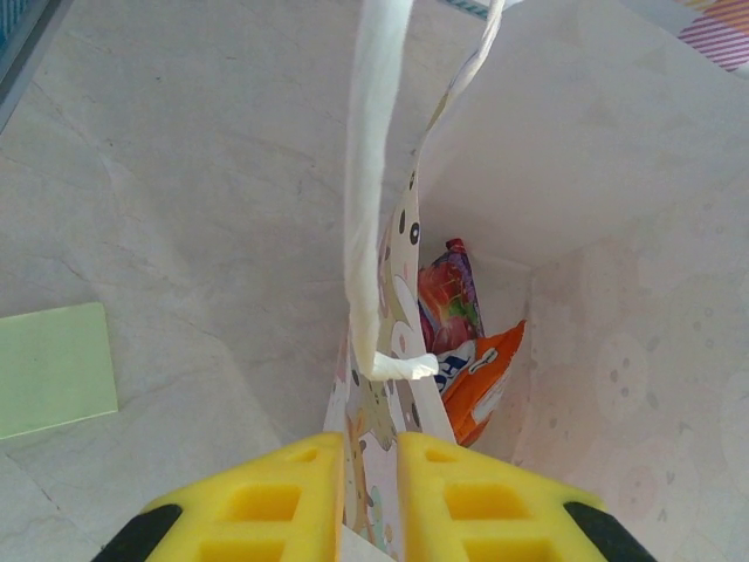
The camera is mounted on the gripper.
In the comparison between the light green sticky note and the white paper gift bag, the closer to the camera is the white paper gift bag.
